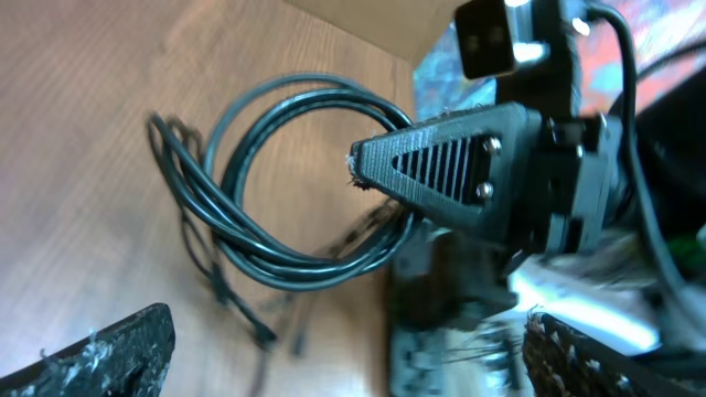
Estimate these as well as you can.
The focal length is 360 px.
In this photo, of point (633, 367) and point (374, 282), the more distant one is point (374, 282).
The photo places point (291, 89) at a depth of 23 in.
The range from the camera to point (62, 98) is 16 in.
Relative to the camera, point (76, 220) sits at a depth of 14 in.
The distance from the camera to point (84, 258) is 13 in.
